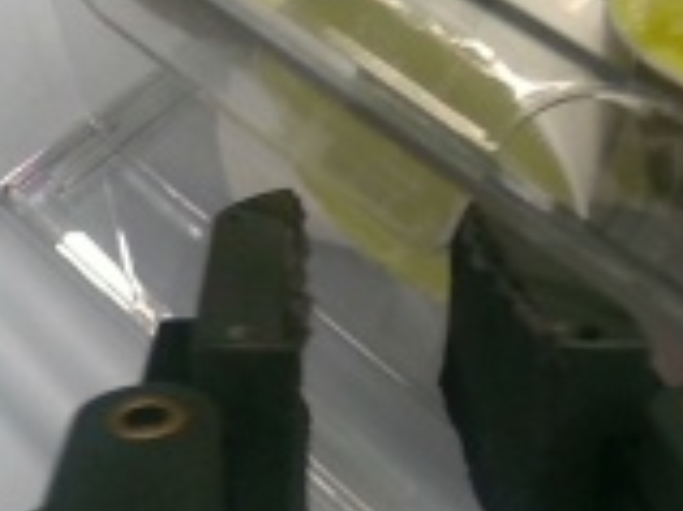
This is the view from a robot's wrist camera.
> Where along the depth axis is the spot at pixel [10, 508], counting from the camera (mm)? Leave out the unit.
168
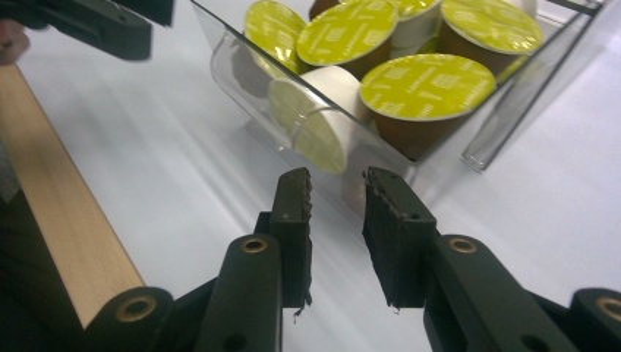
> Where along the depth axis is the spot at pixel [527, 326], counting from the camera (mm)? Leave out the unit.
47
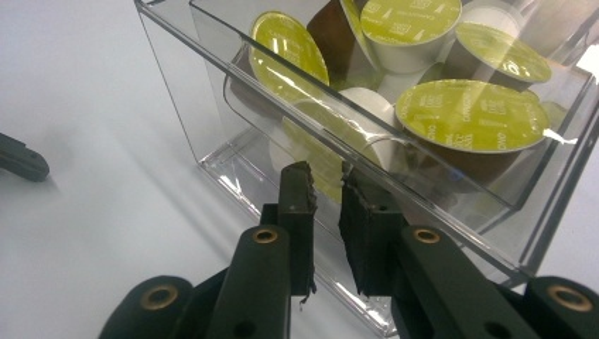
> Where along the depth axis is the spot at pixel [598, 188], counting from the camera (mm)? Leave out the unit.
212
